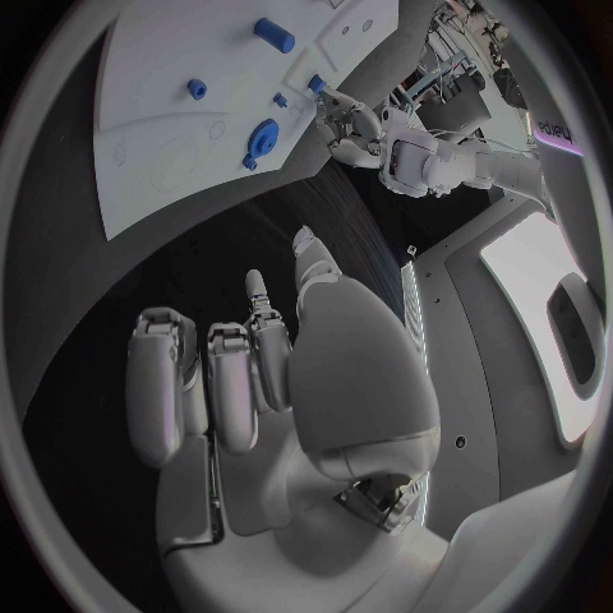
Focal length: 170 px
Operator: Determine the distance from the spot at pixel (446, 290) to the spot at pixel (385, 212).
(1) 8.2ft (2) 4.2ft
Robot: (2) 4.2ft
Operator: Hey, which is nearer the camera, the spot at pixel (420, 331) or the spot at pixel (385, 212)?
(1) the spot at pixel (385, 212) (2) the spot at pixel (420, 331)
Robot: (2) the spot at pixel (420, 331)
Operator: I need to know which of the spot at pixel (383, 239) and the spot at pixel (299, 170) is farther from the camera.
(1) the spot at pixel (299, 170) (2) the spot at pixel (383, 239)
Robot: (2) the spot at pixel (383, 239)
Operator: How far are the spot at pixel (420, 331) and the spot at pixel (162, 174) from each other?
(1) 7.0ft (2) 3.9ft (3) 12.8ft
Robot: (1) 7.0ft
